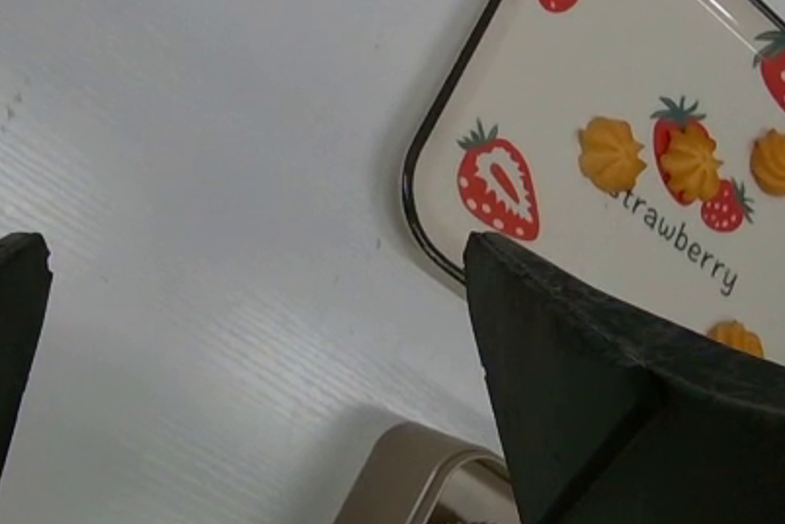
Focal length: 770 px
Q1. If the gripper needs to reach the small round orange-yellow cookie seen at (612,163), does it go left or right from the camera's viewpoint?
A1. right

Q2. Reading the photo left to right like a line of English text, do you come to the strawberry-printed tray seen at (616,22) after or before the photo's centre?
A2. after

